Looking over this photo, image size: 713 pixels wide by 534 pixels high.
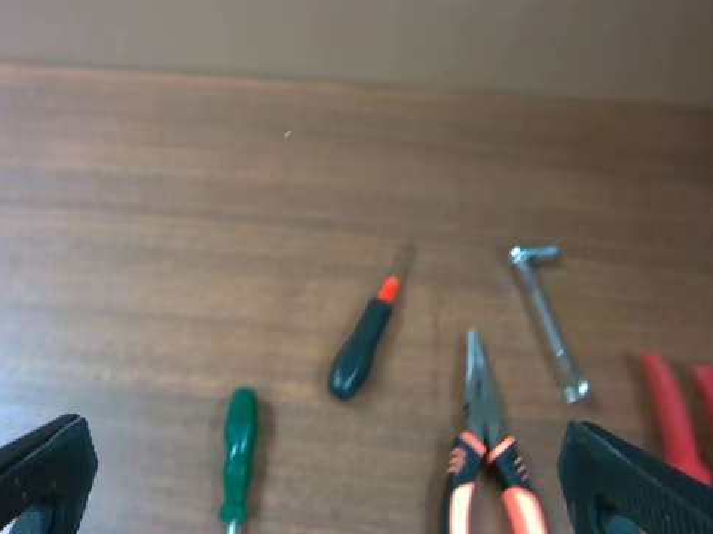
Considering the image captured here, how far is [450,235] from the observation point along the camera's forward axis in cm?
40.1

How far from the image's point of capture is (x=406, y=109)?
51.8 cm

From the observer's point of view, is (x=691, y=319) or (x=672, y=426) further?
(x=691, y=319)

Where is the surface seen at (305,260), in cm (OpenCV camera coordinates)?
(-4.0, -0.5, 36.8)

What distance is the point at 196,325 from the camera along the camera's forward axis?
0.322 metres

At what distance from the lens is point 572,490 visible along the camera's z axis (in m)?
0.093

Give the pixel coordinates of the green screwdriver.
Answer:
[242, 444]

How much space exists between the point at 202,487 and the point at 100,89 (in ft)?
1.431

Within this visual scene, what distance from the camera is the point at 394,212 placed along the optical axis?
41.2 cm

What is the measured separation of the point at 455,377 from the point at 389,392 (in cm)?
4.5

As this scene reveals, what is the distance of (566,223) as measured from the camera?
42.3cm

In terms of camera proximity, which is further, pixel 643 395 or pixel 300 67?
pixel 300 67

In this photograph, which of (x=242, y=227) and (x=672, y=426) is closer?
(x=672, y=426)

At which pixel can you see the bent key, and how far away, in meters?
(548, 321), 0.342 meters

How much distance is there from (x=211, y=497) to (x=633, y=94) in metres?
0.587

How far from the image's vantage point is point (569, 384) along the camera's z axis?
315 mm

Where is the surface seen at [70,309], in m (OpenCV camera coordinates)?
(-0.197, 0.029, 0.319)

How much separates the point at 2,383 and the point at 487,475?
0.968 ft

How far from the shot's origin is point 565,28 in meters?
0.500
